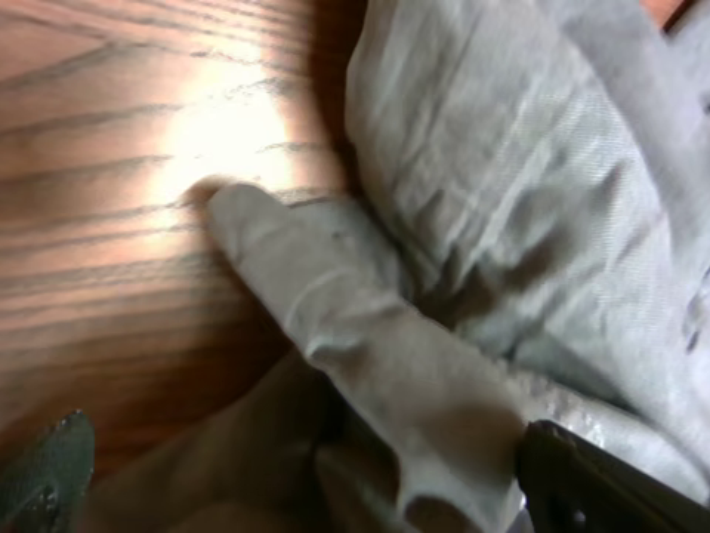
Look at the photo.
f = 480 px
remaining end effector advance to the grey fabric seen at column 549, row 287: 4.9 cm
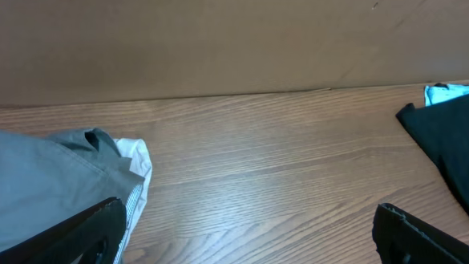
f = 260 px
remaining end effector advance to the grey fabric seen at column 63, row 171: 18.8 cm
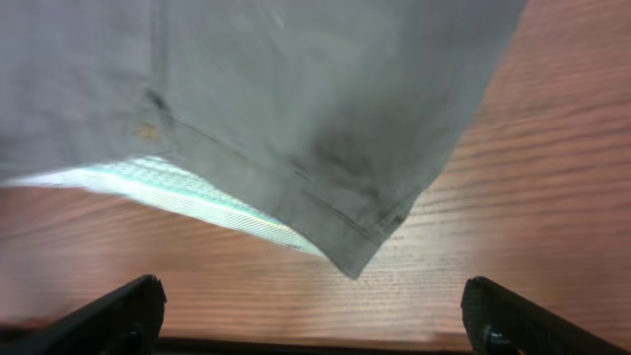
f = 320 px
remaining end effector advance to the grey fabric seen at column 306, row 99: 15.1 cm
